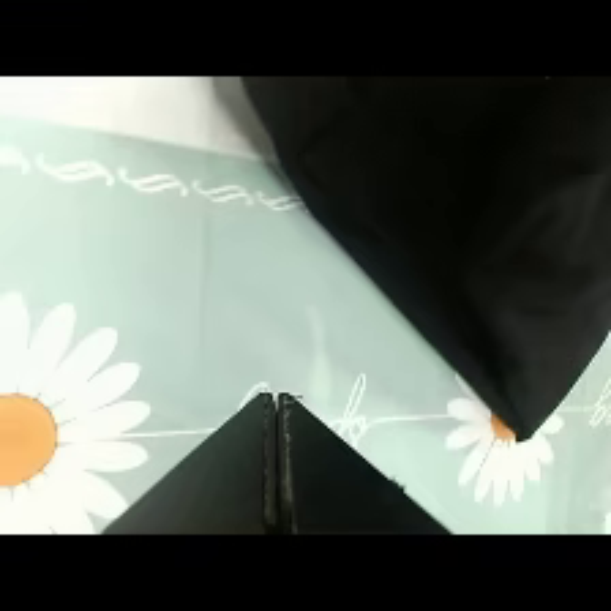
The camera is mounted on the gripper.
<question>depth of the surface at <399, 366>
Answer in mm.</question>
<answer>371 mm</answer>
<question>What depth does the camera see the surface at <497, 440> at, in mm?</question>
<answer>421 mm</answer>
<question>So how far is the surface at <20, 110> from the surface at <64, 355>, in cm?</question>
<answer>10 cm</answer>
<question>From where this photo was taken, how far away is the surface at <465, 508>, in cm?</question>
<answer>41 cm</answer>
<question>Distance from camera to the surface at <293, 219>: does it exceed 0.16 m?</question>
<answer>yes</answer>
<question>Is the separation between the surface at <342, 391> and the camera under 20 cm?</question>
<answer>no</answer>
